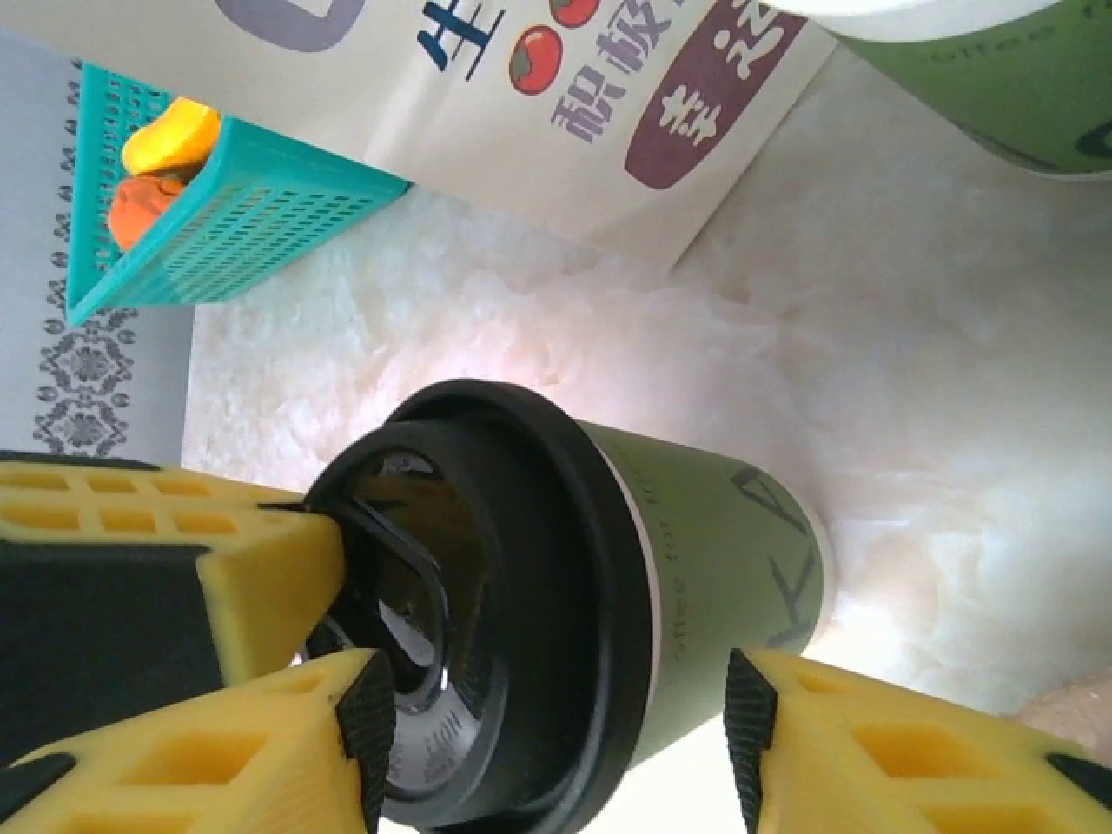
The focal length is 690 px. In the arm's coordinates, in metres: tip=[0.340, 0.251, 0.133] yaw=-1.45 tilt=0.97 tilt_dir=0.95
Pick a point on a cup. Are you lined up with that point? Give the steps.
Cup: pixel (558, 574)
Going straight down, the gripper lands at: (641, 664)
Gap right in the image ≈ -0.011 m
Gap up in the image ≈ 0.013 m
Image right, in the arm's axes = (cos(yaw), sin(yaw)) = (cos(-1.45), sin(-1.45)) = (0.121, -0.993)
Image up, in the arm's axes = (-sin(yaw), cos(yaw)) = (0.993, 0.121)
Move = gap right × image right + gap up × image up = -0.011 × (0.121, -0.993) + 0.013 × (0.993, 0.121) = (0.012, 0.012) m
Target = tip + move = (0.340, 0.251) + (0.012, 0.012) = (0.352, 0.263) m
Length of the move = √(0.012² + 0.012²) = 0.017 m
Lined up (within 0.02 m)? 0.017 < 0.02, so yes
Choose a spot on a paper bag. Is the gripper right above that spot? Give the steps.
Paper bag: pixel (600, 120)
Going straight down, the gripper lands at: (641, 664)
Gap right in the image ≈ -0.042 m
Gap up in the image ≈ 0.126 m
Image right, in the arm's axes = (cos(yaw), sin(yaw)) = (cos(-1.45), sin(-1.45)) = (0.121, -0.993)
Image up, in the arm's axes = (-sin(yaw), cos(yaw)) = (0.993, 0.121)
Move = gap right × image right + gap up × image up = -0.042 × (0.121, -0.993) + 0.126 × (0.993, 0.121) = (0.120, 0.057) m
Target = tip + move = (0.340, 0.251) + (0.120, 0.057) = (0.460, 0.308) m
Length of the move = √(0.120² + 0.057²) = 0.133 m
Lined up (within 0.02 m)? 0.133 ≥ 0.02, so no
